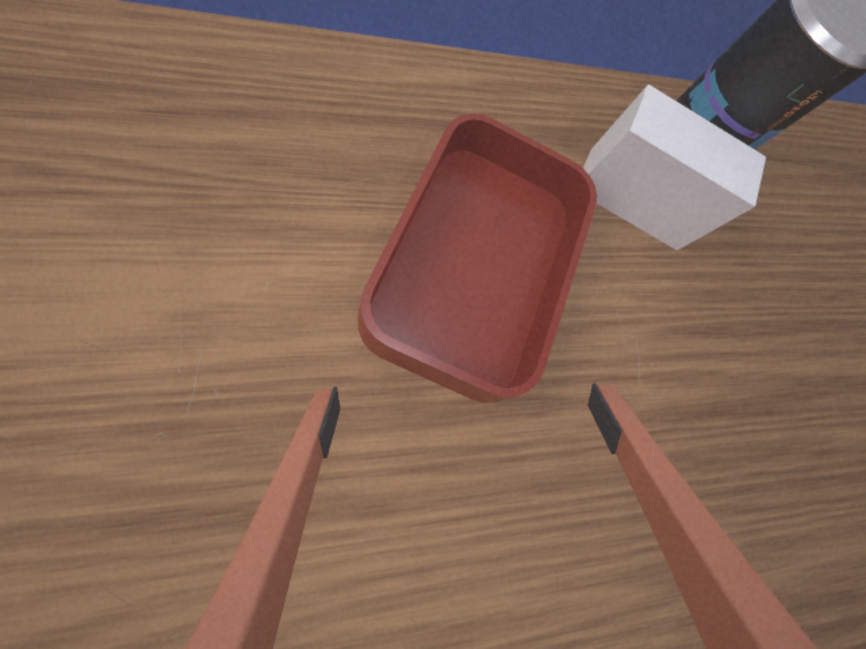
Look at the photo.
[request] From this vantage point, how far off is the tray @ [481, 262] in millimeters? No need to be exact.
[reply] 272 millimetres, roughly.
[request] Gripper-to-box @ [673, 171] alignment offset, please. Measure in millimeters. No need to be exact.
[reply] Roughly 142 millimetres right and 42 millimetres up.
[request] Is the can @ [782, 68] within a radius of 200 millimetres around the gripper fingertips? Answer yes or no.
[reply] no
